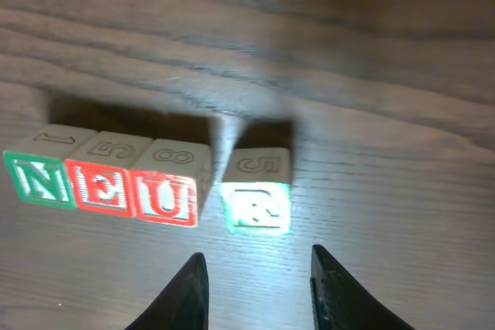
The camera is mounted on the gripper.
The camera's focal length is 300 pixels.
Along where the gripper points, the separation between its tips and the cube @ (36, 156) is 5 centimeters.
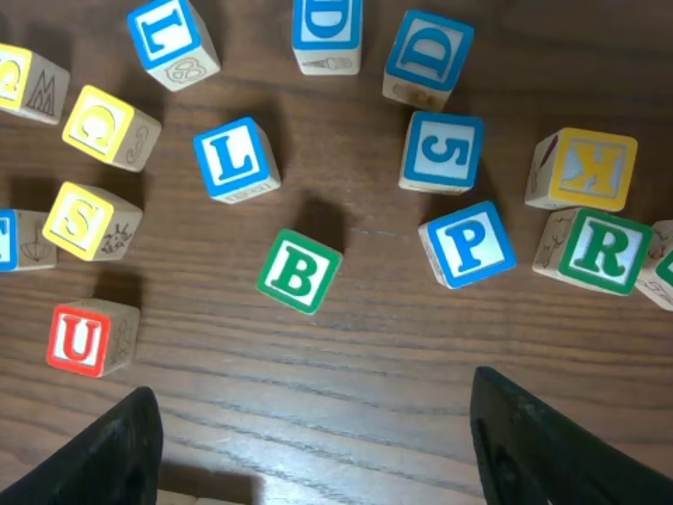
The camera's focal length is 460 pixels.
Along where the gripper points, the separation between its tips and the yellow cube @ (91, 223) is 13 centimeters.
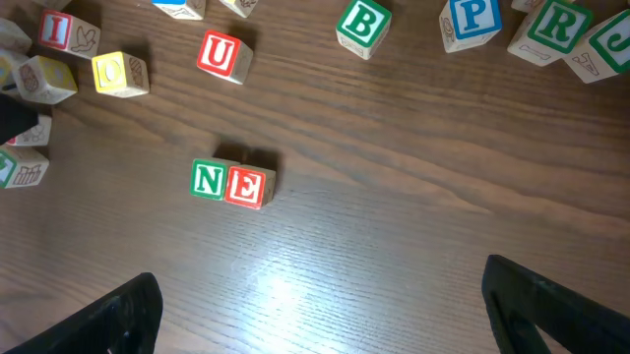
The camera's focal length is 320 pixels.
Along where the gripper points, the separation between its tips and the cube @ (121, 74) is 20 centimeters.
